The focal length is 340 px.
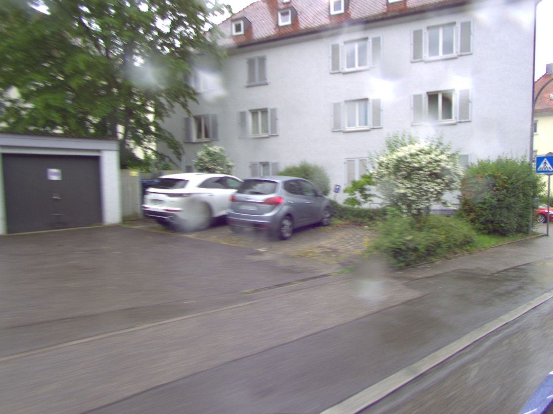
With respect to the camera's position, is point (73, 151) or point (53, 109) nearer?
point (73, 151)

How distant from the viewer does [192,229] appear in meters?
10.1

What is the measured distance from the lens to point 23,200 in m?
9.74

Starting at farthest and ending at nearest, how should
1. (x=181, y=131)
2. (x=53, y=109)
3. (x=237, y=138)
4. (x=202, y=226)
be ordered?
(x=181, y=131) > (x=237, y=138) > (x=53, y=109) > (x=202, y=226)

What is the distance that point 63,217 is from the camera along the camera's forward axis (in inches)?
408

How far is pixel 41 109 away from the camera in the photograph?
12.0 meters

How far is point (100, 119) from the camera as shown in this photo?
14.7m

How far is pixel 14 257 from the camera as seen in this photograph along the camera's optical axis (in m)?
6.54

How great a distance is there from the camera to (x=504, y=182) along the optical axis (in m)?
10.9

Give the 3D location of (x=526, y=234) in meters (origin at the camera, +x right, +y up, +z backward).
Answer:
(8.98, -0.95, -12.06)

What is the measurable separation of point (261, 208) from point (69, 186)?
6085 mm

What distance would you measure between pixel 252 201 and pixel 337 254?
271 centimetres

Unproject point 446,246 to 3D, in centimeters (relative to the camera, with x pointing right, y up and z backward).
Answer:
(401, -90, -799)

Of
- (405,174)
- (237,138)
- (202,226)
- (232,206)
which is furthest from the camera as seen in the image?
(237,138)

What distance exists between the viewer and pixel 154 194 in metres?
9.77

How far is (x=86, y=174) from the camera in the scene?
10.7 meters

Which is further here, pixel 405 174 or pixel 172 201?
pixel 172 201

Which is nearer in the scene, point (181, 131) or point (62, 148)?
point (62, 148)

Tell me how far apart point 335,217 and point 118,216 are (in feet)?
24.5

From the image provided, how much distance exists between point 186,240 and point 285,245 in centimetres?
243

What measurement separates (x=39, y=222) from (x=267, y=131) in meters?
11.4

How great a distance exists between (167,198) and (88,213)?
3.14 meters

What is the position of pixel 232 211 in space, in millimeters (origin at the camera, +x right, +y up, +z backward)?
(-1157, -115, -9212)
